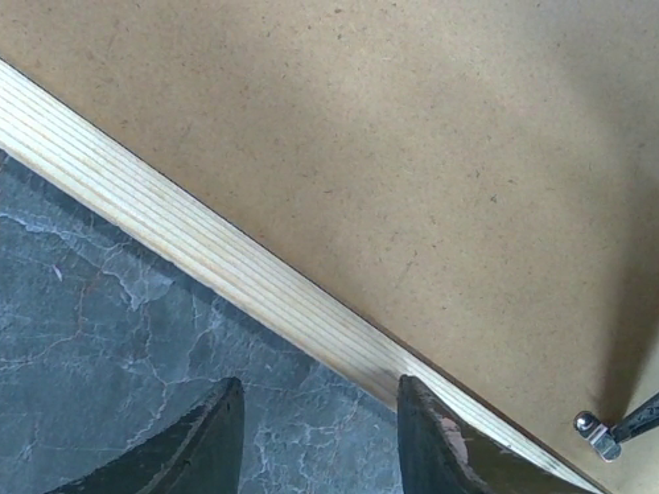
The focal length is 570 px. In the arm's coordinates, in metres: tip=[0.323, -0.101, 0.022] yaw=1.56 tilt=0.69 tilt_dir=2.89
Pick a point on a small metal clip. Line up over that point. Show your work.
Small metal clip: at (593, 429)
Where the gripper would land: (306, 370)
Gap right in the image ~ 0.091 m
Gap up in the image ~ -0.024 m
Image right, in the arm's axes = (cos(yaw), sin(yaw)) = (cos(1.56), sin(1.56)) = (0.011, 1.000)
Image up, in the arm's axes = (-sin(yaw), cos(yaw)) = (-1.000, 0.011)
Move = gap right * image right + gap up * image up = 0.091 * (0.011, 1.000) + (-0.024) * (-1.000, 0.011) = (0.025, 0.091) m
New position = tip + move = (0.323, -0.101) + (0.025, 0.091) = (0.348, -0.010) m
Distance to move = sqrt(0.025**2 + 0.091**2) = 0.094 m
Lined up already (within 0.02 m)? 0.094 >= 0.02, so no
